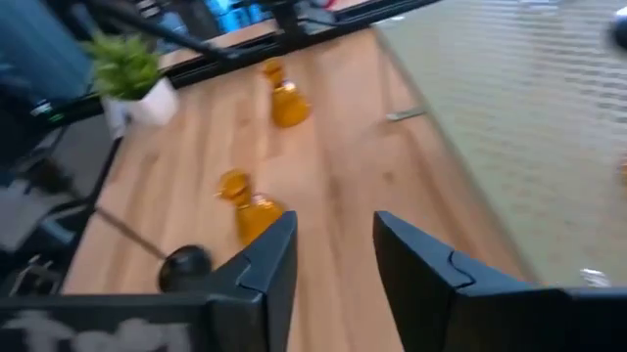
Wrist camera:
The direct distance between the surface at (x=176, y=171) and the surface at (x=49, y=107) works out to 45.9 cm.
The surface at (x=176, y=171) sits 50.4 cm from the camera.
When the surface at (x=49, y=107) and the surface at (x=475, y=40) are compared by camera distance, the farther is the surface at (x=49, y=107).
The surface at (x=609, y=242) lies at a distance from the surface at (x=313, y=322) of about 23.5 cm.
